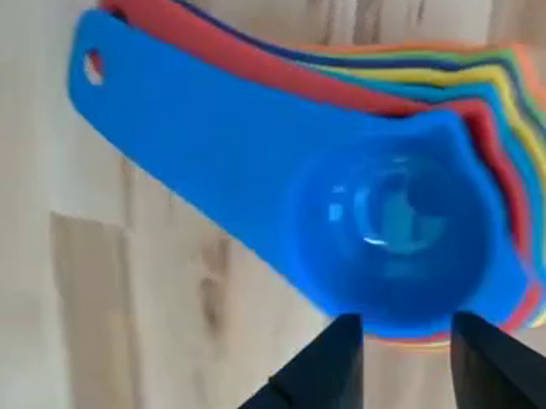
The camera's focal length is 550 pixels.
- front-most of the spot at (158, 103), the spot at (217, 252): The spot at (158, 103).
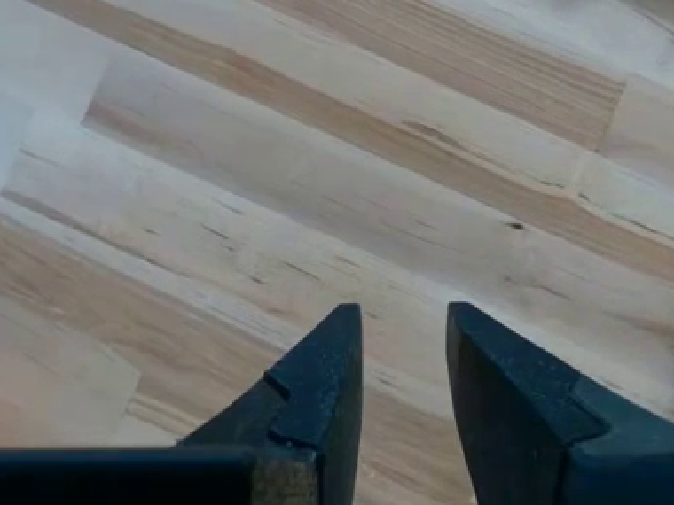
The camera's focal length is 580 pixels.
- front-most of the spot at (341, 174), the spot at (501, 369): The spot at (501, 369).
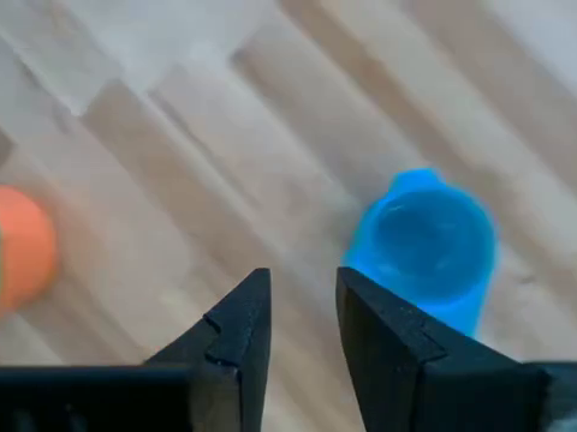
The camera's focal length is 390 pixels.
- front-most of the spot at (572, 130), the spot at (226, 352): The spot at (226, 352).
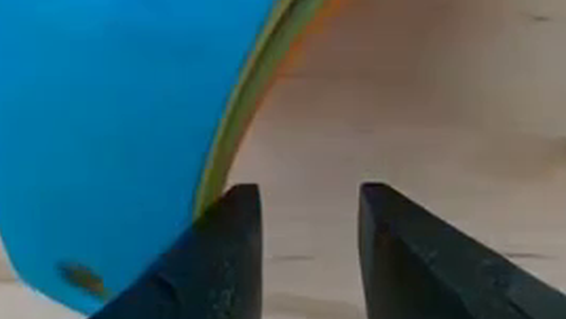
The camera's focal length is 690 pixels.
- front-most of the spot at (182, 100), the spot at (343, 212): The spot at (182, 100).
